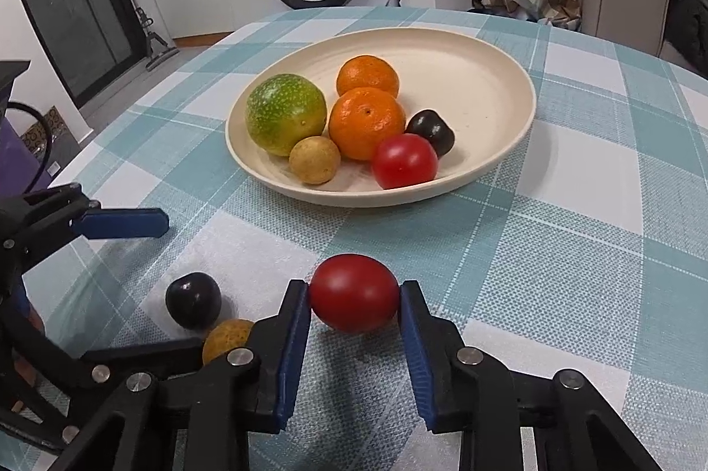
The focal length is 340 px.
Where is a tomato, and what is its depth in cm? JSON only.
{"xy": [354, 292], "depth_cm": 11.0}
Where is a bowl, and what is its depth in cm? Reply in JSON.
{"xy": [472, 115], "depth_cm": 21.2}
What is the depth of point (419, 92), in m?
0.238
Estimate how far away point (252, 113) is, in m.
0.185
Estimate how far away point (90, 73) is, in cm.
178.2
